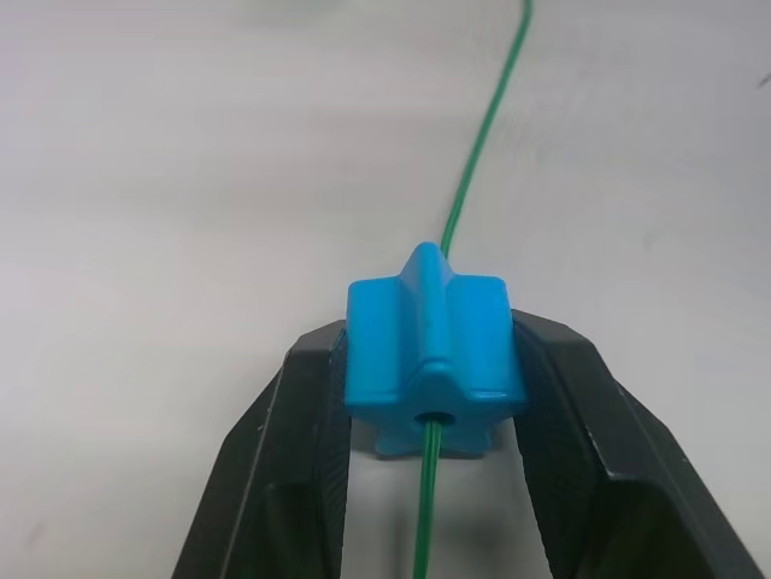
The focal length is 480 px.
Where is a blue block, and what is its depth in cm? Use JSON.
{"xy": [431, 350], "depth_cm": 7.3}
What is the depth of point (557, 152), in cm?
14.7
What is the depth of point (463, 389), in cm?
7.5
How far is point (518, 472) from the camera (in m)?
0.09
